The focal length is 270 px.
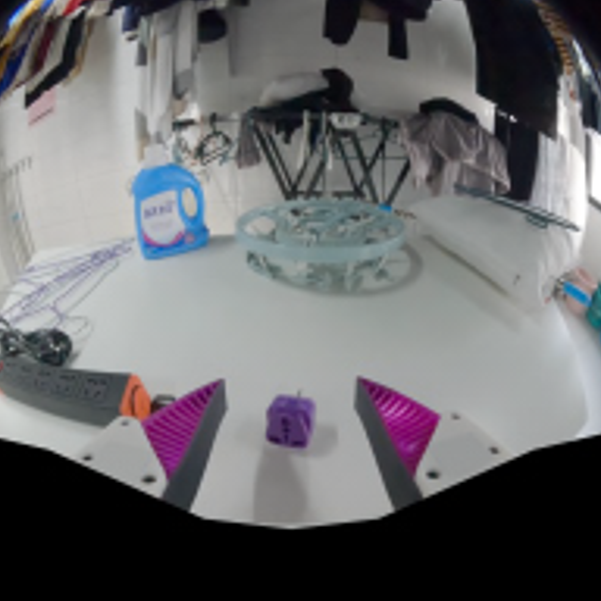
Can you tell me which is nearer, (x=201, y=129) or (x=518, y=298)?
(x=518, y=298)

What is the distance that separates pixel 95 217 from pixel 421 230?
8.157 ft

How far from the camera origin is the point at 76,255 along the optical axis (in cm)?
62.1

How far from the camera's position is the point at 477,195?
57.2 cm

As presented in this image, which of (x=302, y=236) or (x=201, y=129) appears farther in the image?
(x=201, y=129)

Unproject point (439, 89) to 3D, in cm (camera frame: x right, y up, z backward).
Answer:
(109.1, 157.0, -138.4)

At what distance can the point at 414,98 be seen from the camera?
57.36 inches

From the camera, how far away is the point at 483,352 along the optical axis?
0.36 m

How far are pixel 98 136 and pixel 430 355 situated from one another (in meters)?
2.46

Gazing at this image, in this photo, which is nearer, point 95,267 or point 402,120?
point 95,267

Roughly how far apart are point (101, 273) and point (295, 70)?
1.72m

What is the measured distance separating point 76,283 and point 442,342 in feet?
2.56

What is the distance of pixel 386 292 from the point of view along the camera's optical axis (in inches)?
19.66

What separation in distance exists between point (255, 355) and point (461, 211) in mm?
556

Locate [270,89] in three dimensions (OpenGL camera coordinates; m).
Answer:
(-0.156, 1.163, -1.175)

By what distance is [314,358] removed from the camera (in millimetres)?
365

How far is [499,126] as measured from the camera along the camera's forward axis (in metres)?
1.03

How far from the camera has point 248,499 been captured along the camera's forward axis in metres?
0.20

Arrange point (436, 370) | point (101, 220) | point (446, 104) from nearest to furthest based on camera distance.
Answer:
point (436, 370)
point (446, 104)
point (101, 220)

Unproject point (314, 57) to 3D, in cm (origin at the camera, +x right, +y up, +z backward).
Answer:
(11.2, 159.5, -126.8)

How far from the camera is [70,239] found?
191.4cm

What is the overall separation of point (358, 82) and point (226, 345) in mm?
1919

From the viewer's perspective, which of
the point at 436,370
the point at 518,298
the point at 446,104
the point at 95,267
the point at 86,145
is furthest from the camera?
the point at 86,145
